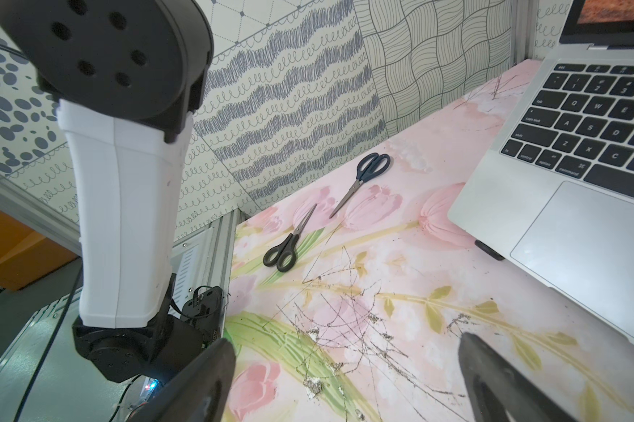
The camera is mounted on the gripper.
the trackpad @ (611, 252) left/right of gripper	right
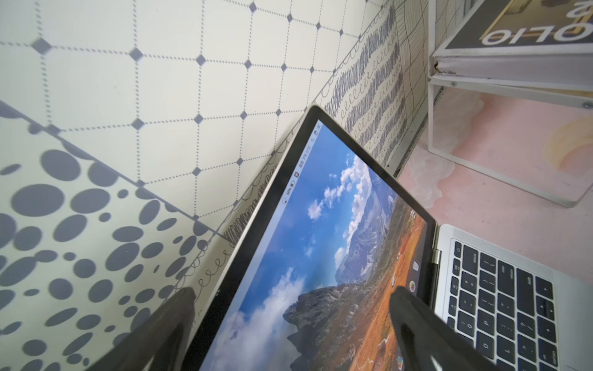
the laptop lid left/right of gripper	right
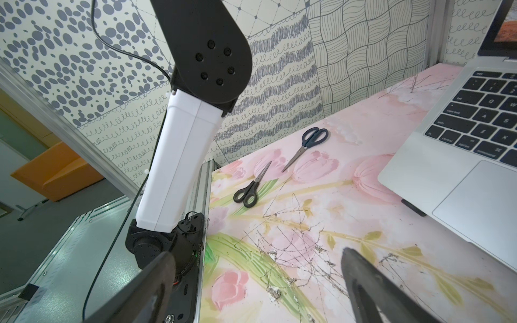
the laptop left/right of gripper	right
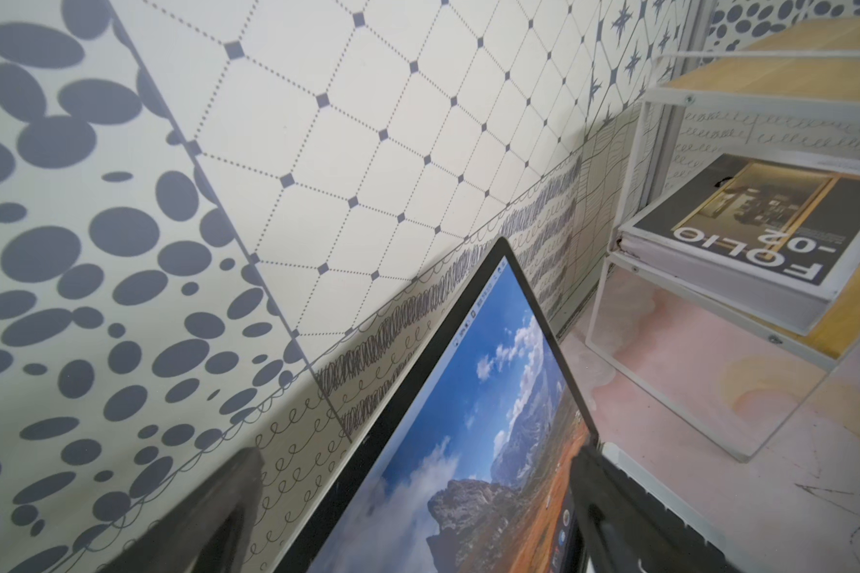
the laptop lid left/right of gripper	right
